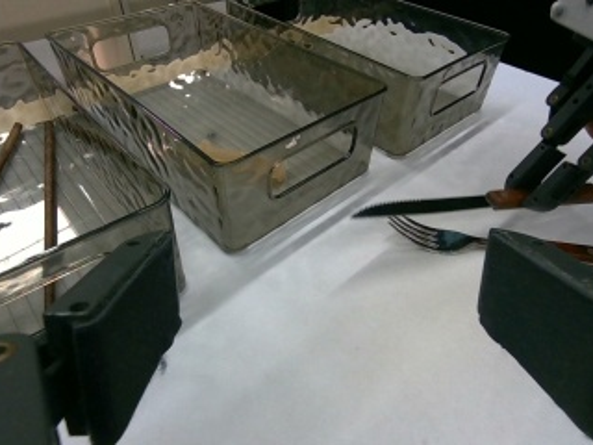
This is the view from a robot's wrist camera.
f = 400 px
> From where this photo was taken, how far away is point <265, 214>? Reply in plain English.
270 mm.
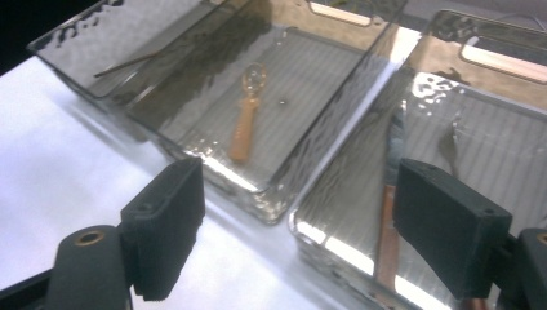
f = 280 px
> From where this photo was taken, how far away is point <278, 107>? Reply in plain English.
323 mm.
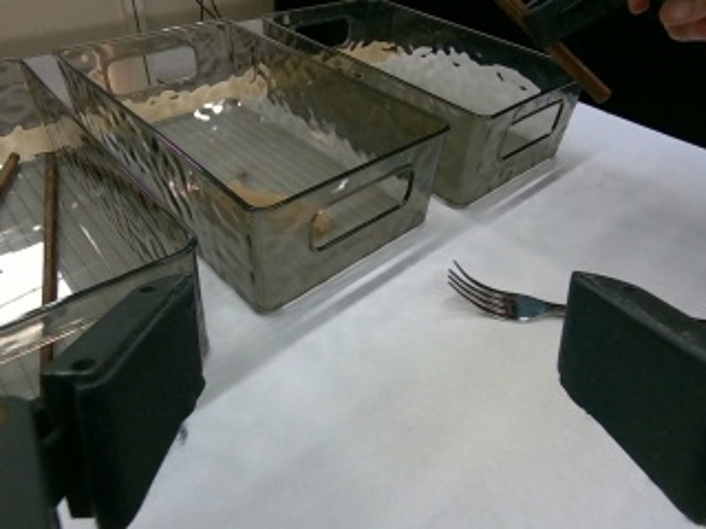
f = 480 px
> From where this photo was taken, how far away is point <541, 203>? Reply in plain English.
384 mm.
